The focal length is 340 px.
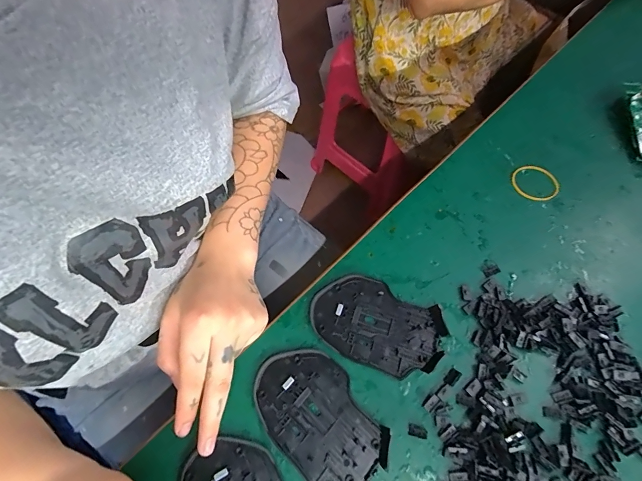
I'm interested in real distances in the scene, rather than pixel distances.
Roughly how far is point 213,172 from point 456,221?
0.802ft

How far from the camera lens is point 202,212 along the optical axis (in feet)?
0.816

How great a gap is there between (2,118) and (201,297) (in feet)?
0.533

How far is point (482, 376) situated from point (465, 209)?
16.4cm

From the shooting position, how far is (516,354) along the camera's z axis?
28.5cm

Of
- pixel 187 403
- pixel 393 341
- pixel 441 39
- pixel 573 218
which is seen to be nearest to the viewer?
pixel 187 403

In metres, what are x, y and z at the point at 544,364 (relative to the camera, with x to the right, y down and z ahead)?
(0.189, 0.105, 0.285)

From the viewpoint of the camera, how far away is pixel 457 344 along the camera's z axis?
0.295m

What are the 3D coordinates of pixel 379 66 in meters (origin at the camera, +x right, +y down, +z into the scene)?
(0.117, -0.348, 0.673)

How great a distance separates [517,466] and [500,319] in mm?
109

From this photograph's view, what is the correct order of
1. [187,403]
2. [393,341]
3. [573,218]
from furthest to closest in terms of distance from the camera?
[573,218]
[393,341]
[187,403]

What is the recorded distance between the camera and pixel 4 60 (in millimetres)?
134

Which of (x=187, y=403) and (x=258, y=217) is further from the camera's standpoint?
(x=258, y=217)

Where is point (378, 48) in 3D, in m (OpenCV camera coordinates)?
(0.112, -0.370, 0.649)

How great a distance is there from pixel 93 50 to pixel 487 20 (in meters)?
0.721

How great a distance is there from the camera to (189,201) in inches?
9.07

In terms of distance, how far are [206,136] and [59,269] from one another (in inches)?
4.63

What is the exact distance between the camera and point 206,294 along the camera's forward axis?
0.270 metres

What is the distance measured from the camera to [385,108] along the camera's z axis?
2.424ft

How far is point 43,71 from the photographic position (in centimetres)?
14.6

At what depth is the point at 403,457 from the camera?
0.261 meters

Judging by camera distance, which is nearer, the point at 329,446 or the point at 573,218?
the point at 329,446

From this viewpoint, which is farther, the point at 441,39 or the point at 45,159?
the point at 441,39
